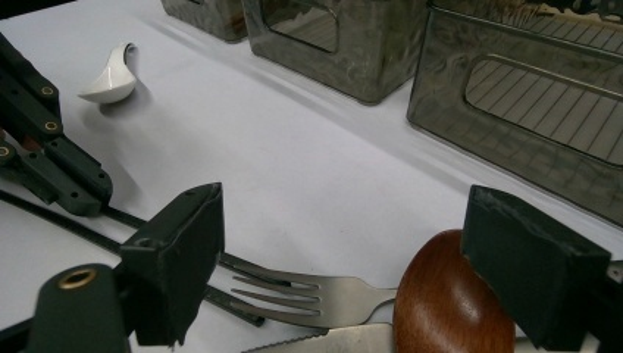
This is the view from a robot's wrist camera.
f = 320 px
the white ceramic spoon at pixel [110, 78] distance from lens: 10.8in
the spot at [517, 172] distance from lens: 7.1in
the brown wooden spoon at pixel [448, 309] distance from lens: 4.5in
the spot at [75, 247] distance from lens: 6.8in
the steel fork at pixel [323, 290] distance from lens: 5.7in
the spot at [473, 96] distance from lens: 9.4in
